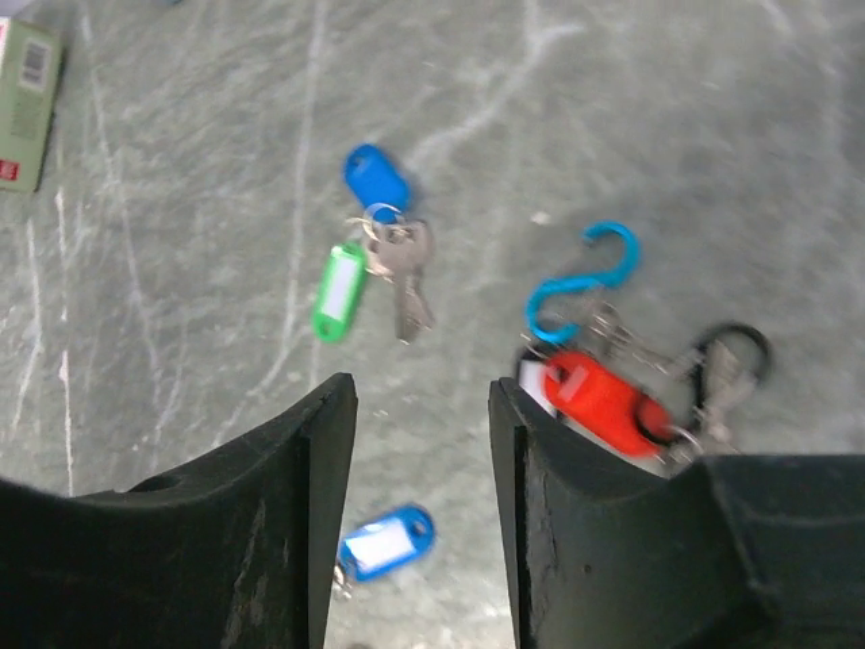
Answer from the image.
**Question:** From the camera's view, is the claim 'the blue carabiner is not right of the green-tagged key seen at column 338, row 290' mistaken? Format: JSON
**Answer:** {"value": "yes"}

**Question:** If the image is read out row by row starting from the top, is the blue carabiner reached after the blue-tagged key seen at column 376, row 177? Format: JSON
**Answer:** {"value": "yes"}

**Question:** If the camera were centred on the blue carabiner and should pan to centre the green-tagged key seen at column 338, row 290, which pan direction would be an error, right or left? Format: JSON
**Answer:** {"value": "right"}

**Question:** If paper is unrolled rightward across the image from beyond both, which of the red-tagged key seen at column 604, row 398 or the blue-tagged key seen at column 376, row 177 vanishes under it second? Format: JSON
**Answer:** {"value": "the red-tagged key"}

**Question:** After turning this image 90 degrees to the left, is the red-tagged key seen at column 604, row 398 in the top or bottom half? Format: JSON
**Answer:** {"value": "top"}

